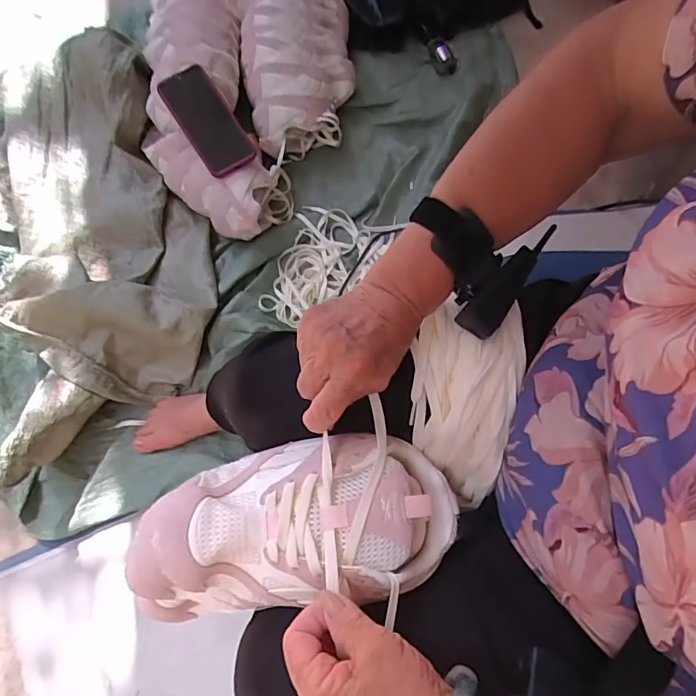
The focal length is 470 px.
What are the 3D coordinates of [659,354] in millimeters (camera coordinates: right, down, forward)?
(149, 4, 215)

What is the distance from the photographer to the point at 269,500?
13.12 inches

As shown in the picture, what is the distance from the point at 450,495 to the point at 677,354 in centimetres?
19.7

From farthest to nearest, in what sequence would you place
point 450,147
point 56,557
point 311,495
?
point 450,147, point 56,557, point 311,495

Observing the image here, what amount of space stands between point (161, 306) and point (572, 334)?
604mm

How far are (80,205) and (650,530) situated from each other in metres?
0.92

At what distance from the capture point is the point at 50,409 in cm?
68.8

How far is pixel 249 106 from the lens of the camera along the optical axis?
0.90m

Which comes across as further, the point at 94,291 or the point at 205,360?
the point at 205,360

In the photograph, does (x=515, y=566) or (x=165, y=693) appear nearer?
(x=515, y=566)

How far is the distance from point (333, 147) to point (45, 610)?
0.90m

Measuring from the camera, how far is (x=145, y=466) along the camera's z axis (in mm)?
744

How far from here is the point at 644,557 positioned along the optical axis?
0.709ft

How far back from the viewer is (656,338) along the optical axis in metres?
0.22

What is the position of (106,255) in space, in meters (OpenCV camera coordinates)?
(-0.410, -0.154, 0.839)

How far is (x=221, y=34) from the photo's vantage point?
855 mm

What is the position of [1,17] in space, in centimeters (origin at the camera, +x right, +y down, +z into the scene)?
(-68.7, -65.2, 102.7)

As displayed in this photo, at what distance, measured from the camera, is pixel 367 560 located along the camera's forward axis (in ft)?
1.03

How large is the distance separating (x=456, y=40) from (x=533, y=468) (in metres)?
0.99

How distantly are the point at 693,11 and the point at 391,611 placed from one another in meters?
0.37

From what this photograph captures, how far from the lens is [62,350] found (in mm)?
729

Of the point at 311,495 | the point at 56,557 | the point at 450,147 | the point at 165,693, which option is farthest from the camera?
the point at 450,147

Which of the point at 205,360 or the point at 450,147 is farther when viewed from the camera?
the point at 450,147
